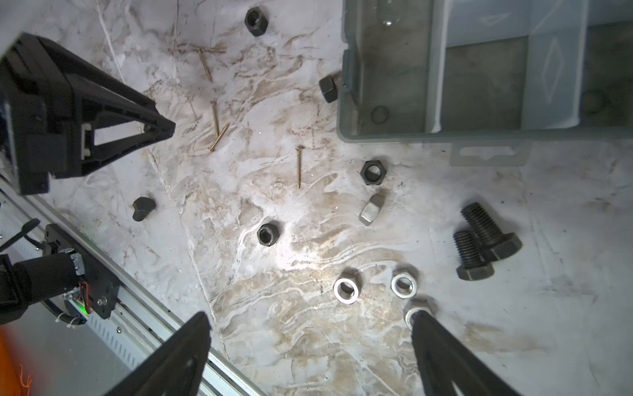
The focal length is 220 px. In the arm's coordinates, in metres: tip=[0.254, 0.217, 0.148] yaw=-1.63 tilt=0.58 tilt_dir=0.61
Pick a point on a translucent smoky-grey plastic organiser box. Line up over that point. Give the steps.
Translucent smoky-grey plastic organiser box: pixel (469, 73)
Going straight down, the gripper lands at: (360, 248)
Gap right in the picture ≈ 0.087 m
Gap up in the picture ≈ 0.139 m
Picture right, in the arm's axes = (cos(yaw), sin(yaw)) = (cos(-1.63), sin(-1.63)) = (-0.059, -0.998)
Picture up, in the arm's axes = (-sin(yaw), cos(yaw)) = (0.998, -0.059)
Move = gap right × picture right + gap up × picture up = 0.087 × (-0.059, -0.998) + 0.139 × (0.998, -0.059) = (0.134, -0.095) m
New position = tip + move = (0.254, 0.217) + (0.134, -0.095) = (0.388, 0.122) m
Distance to move = √(0.134² + (-0.095)²) = 0.164 m
Lined up already (within 0.02 m)? 0.164 ≥ 0.02, so no
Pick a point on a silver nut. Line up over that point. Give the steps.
Silver nut: pixel (403, 281)
Going straight down, the gripper lands at: (360, 248)
Gap right in the picture ≈ 0.039 m
Gap up in the picture ≈ -0.025 m
Picture right, in the arm's axes = (cos(yaw), sin(yaw)) = (cos(-1.63), sin(-1.63)) = (-0.059, -0.998)
Picture up, in the arm's axes = (-sin(yaw), cos(yaw)) = (0.998, -0.059)
Move = gap right × picture right + gap up × picture up = 0.039 × (-0.059, -0.998) + (-0.025) × (0.998, -0.059) = (-0.027, -0.037) m
New position = tip + move = (0.254, 0.217) + (-0.027, -0.037) = (0.227, 0.180) m
Distance to move = √((-0.027)² + (-0.037)²) = 0.046 m
Lined up already (within 0.02 m)? 0.046 ≥ 0.02, so no
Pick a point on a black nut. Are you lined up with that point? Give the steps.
Black nut: pixel (256, 21)
Going straight down, the gripper lands at: (360, 248)
Gap right in the picture ≈ -0.109 m
Gap up in the picture ≈ 0.225 m
Picture right, in the arm's axes = (cos(yaw), sin(yaw)) = (cos(-1.63), sin(-1.63)) = (-0.059, -0.998)
Picture up, in the arm's axes = (-sin(yaw), cos(yaw)) = (0.998, -0.059)
Move = gap right × picture right + gap up × picture up = -0.109 × (-0.059, -0.998) + 0.225 × (0.998, -0.059) = (0.231, 0.096) m
New position = tip + move = (0.254, 0.217) + (0.231, 0.096) = (0.485, 0.313) m
Distance to move = √(0.231² + 0.096²) = 0.250 m
Lined up (within 0.02 m)? 0.250 ≥ 0.02, so no
